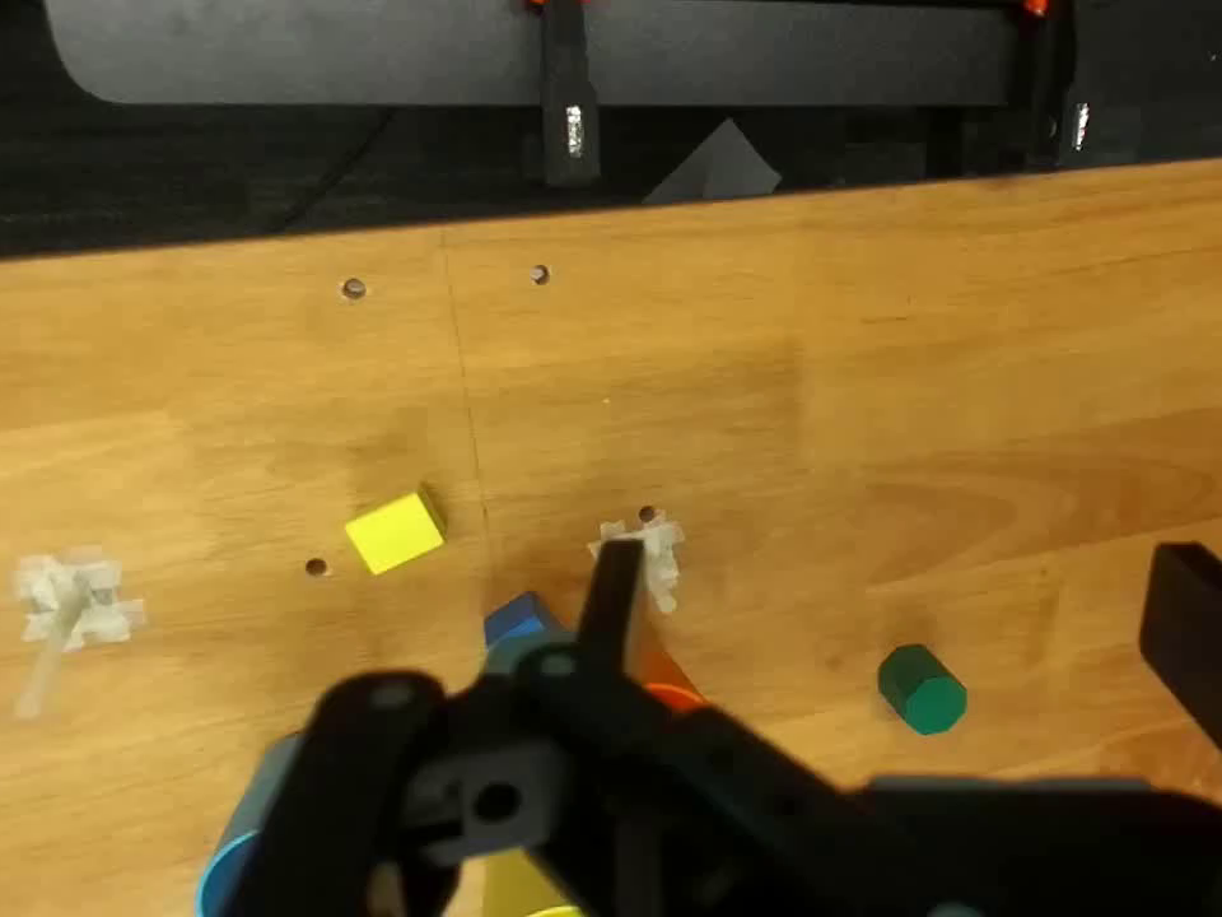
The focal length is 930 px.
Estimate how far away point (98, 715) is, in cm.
43.5
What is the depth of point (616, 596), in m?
0.134
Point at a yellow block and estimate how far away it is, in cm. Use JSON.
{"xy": [393, 533], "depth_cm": 41.6}
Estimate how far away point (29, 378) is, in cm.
38.3
